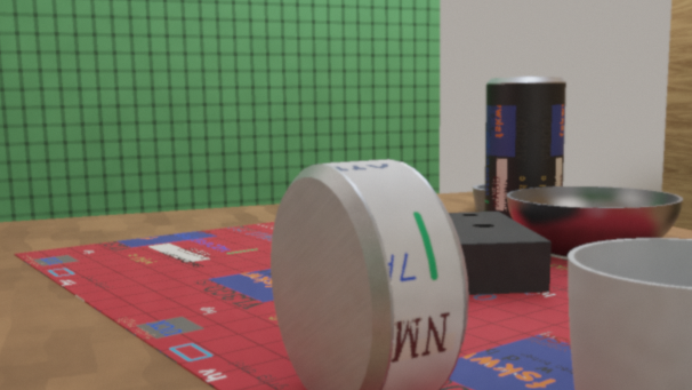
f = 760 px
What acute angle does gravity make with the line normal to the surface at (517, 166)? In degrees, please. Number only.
90
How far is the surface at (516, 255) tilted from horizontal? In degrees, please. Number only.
90
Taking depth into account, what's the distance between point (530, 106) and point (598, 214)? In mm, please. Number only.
169
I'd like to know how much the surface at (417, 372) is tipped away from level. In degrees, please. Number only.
63
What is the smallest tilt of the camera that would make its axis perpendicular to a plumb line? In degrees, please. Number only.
7
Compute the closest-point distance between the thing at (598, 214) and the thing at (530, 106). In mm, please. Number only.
43
